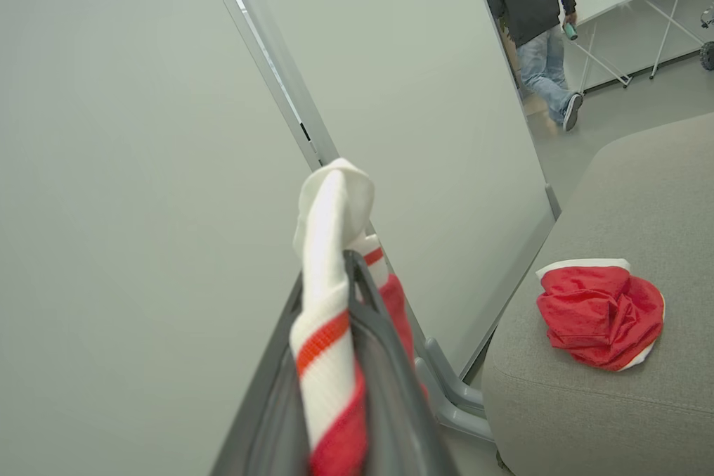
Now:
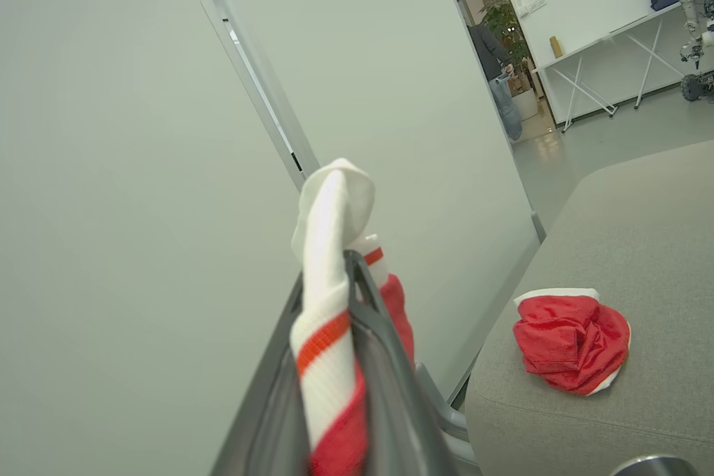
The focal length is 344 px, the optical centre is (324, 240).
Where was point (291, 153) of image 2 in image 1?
[300, 124]
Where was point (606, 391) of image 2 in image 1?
[639, 367]
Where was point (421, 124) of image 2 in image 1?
[434, 89]
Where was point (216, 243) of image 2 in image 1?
[220, 214]
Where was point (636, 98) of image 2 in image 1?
[652, 68]
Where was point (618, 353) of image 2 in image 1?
[654, 326]
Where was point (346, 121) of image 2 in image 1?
[355, 84]
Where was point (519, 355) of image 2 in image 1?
[543, 329]
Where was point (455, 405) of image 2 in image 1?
[468, 379]
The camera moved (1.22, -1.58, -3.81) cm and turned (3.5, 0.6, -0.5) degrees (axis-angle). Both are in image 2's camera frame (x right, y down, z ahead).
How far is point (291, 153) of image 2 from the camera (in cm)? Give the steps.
Match in image 1: (300, 124)
Lens distortion: small
Corrected for the turn = (300, 124) rotated by (-3.5, -0.6, 0.5) degrees = (298, 147)
Shift in x = 298 − 291 = 7 px, too small to triangulate
Depth by eye ≈ 72.7 cm
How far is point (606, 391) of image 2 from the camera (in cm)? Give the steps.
Match in image 1: (639, 367)
Lens distortion: too large to triangulate
Depth by eye ≈ 44.9 cm
